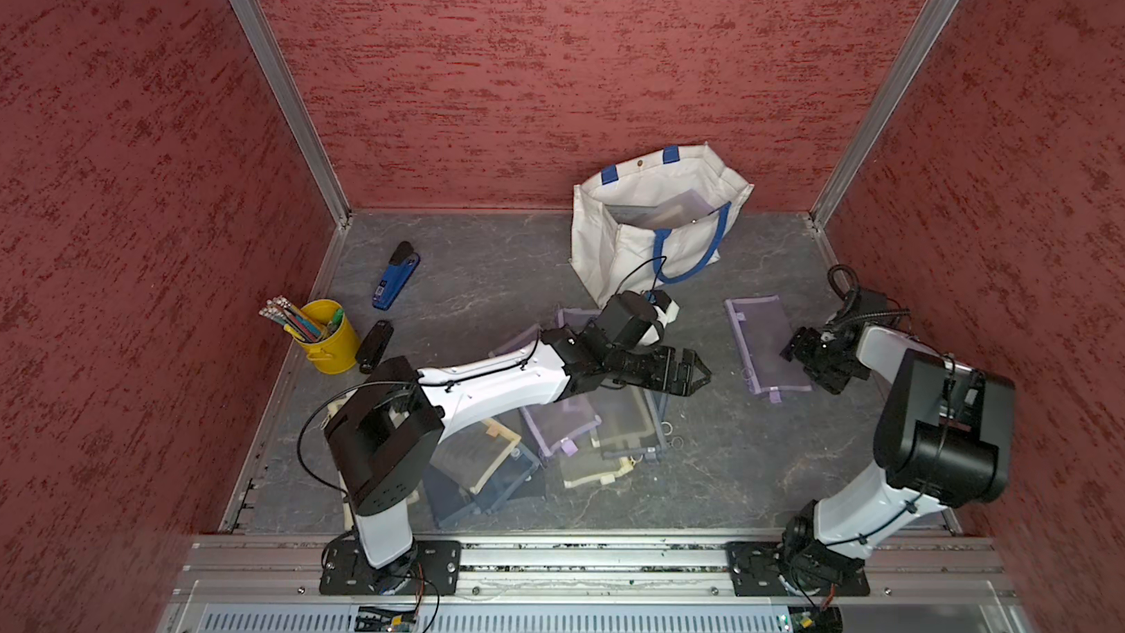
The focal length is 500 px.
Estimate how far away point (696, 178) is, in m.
1.084
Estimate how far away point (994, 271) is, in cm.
77.6
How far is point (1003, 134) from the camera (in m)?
0.764
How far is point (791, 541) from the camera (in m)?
0.684
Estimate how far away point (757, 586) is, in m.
0.740
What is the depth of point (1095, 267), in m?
0.632
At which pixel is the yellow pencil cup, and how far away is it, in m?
(336, 353), 0.903 m
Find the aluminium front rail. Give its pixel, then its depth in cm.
(599, 572), 76.3 cm
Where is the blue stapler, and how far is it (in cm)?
(405, 260), 111.4 cm
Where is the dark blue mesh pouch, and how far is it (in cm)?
(451, 503), 80.3 cm
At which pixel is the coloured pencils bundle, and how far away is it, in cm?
(290, 316), 85.3 cm
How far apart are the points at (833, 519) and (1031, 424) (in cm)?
35.5
